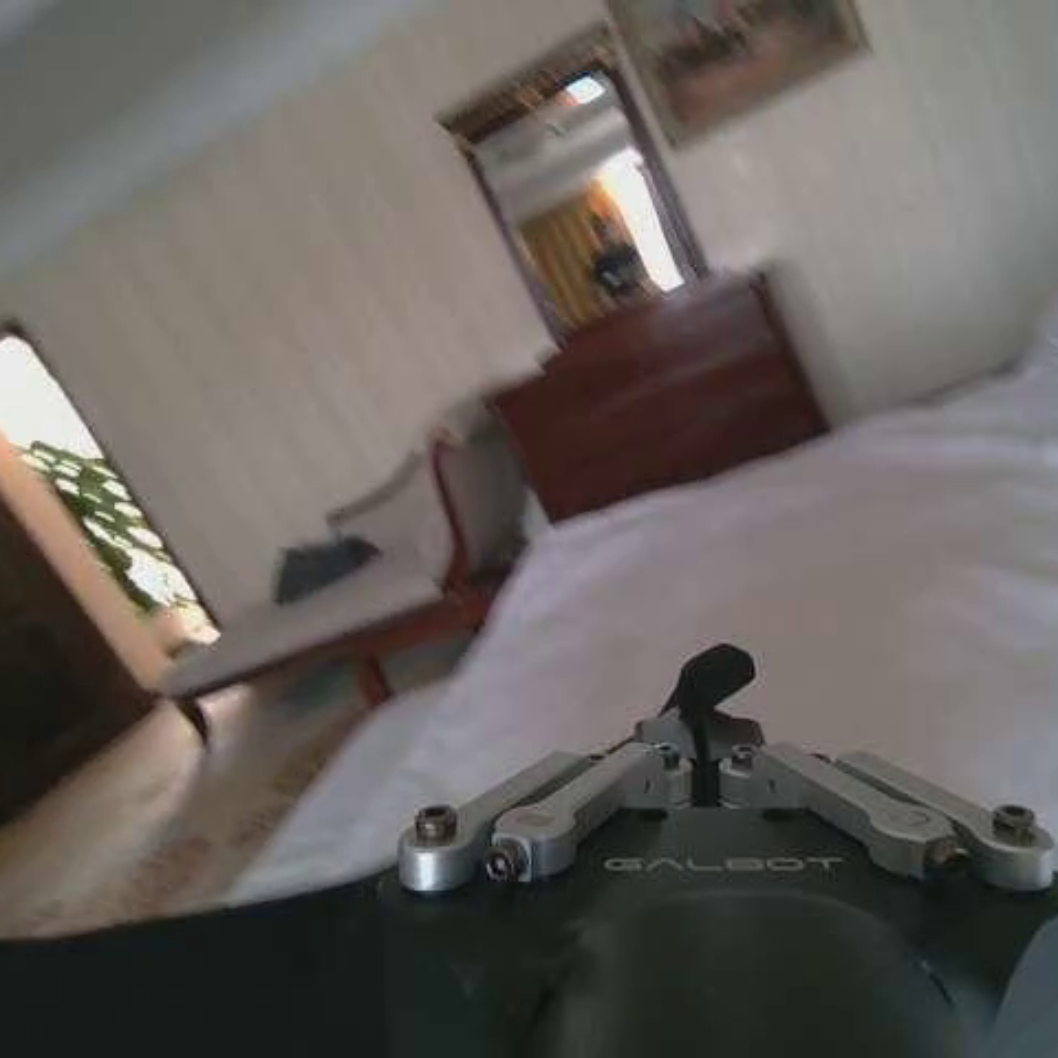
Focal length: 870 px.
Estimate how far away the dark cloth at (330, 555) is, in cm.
374.0
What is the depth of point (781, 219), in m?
3.341
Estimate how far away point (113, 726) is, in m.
4.546
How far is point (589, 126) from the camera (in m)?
3.284
